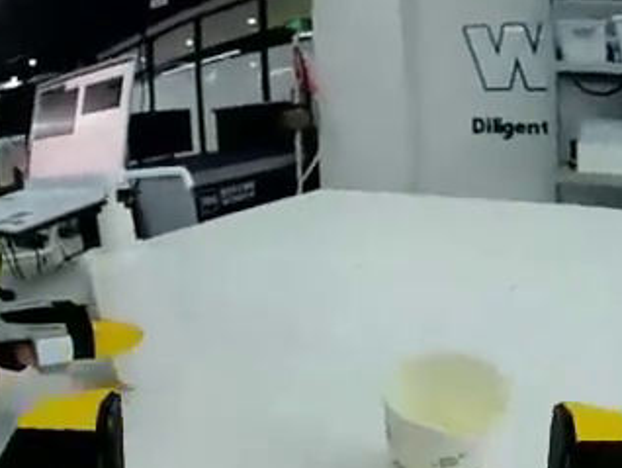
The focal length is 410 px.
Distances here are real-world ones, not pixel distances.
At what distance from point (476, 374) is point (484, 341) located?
20.4cm

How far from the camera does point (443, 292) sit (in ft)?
1.638

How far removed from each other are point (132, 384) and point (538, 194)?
9.727 feet

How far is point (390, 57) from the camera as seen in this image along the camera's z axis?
268.7 cm

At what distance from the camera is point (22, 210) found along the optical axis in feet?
1.876

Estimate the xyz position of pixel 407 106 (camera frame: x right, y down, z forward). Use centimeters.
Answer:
(68.6, -89.7, 277.9)

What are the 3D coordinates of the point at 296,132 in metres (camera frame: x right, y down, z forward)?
(-0.113, -0.778, 3.107)

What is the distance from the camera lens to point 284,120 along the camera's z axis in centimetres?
301.5

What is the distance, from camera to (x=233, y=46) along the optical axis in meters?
4.000

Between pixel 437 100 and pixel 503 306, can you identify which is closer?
pixel 503 306

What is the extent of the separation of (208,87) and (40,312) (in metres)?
4.504

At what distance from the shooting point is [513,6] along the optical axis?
7.661 feet

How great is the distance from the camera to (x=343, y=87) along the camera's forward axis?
2.954 m

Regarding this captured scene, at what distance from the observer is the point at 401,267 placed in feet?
1.973

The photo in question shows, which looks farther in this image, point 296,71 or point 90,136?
point 296,71

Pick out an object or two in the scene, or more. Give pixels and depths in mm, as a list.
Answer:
- paper cup [444,429]: 164 mm

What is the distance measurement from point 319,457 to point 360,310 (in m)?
0.236

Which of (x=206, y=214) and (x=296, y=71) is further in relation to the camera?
(x=296, y=71)
